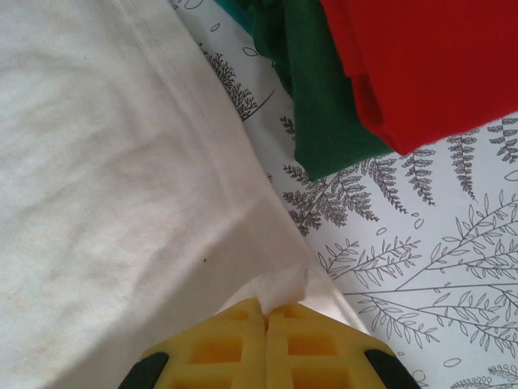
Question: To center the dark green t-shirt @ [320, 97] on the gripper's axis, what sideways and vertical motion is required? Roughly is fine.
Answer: It's 2 centimeters to the right and 6 centimeters up.

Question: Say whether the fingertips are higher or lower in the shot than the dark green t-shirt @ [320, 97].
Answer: The fingertips are lower in the shot.

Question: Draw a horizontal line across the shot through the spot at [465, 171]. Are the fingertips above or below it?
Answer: In the shot, the fingertips are below the spot at [465, 171].

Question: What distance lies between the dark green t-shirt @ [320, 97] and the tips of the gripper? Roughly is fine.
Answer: It measures 7 centimeters.

